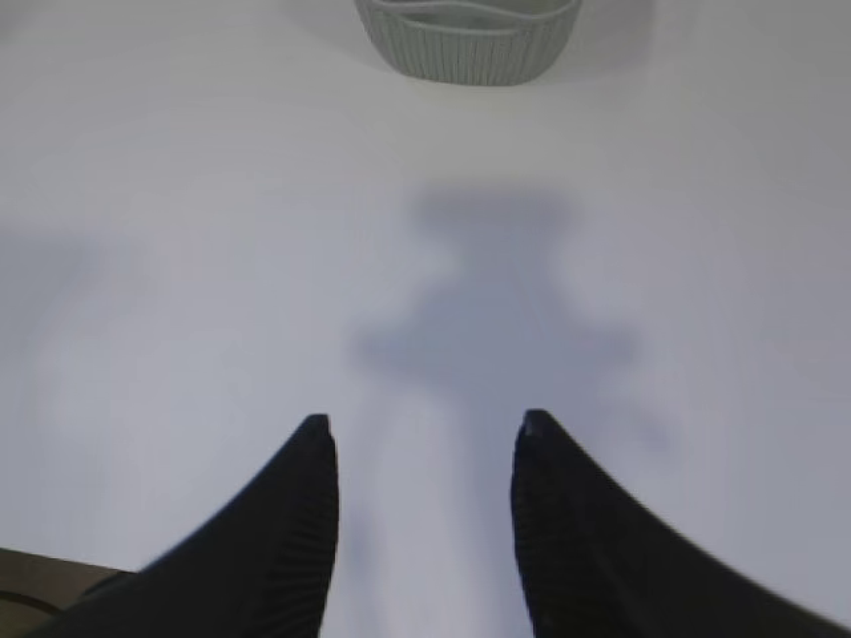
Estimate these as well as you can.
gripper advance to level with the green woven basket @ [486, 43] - 33.8 centimetres
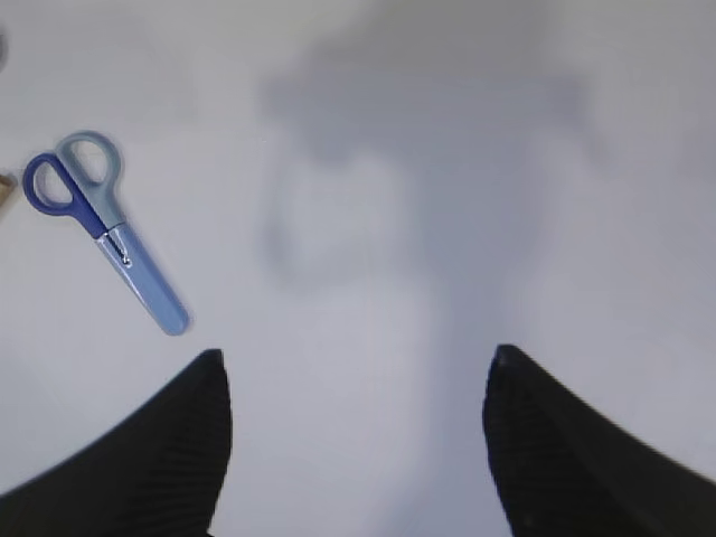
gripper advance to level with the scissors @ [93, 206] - 19.0 centimetres
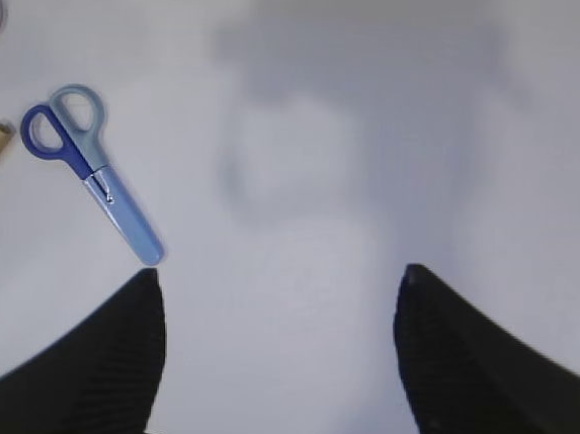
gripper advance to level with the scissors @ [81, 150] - 19.4 centimetres
